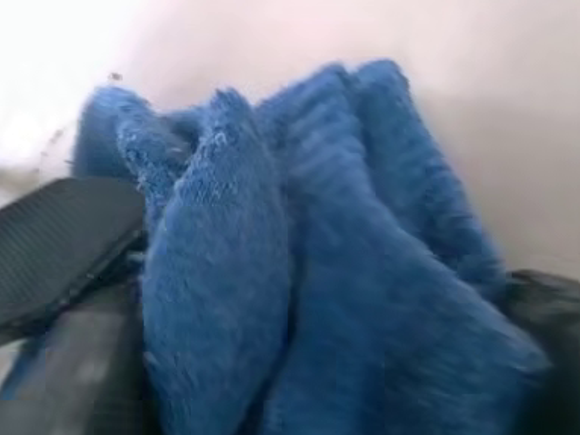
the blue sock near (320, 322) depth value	0.08 m
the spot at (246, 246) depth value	0.08 m
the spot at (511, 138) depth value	0.11 m
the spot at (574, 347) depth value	0.07 m
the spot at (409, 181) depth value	0.10 m
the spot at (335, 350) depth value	0.08 m
